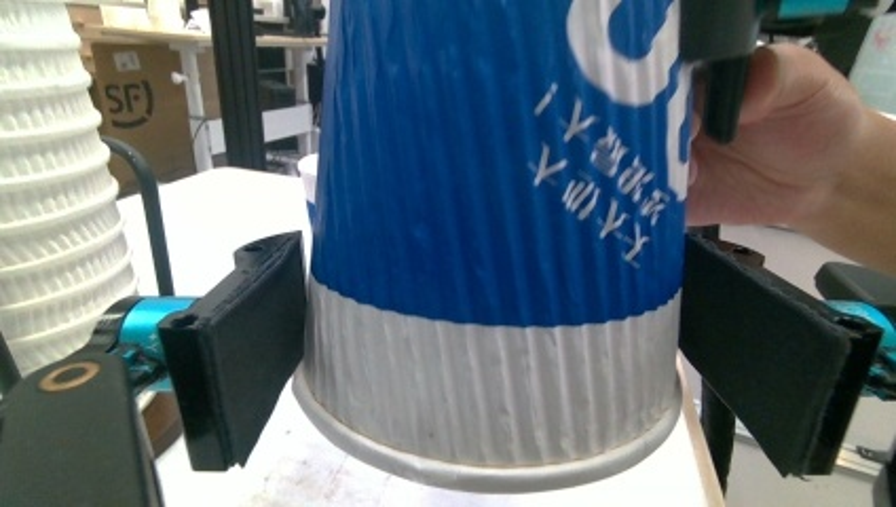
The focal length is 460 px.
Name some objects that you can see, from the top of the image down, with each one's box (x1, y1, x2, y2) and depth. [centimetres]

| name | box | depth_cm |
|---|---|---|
| white ribbed lamp | [0, 0, 135, 374] | 16.6 |
| brown cardboard box | [91, 42, 194, 194] | 213.9 |

